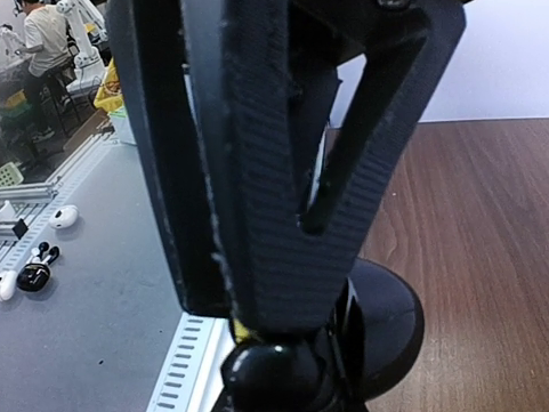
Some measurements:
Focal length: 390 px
Check whether the distance from the camera to point (489, 357) is below 20 cm. Write 1 for yes and 0 for no.
0
Between point (489, 357) and point (17, 320), how far is it (centimeters)? Roughly is fine. Just the number.
55
What's the distance to point (508, 95) from the camera position (centimeters)? Roughly is fine. Just the number.
60
Please report the distance between the lens and point (143, 16). [centimeters] Roughly is fine. Just the number.
7
Say the depth of point (333, 172). [centimeters] Roughly is fine. Just the number.
6
Please tell me the depth of point (17, 320) as seen from the camera. [centimeters] Roughly is fine. Just the number.
42
closer one? point (223, 333) / point (191, 242)
point (191, 242)
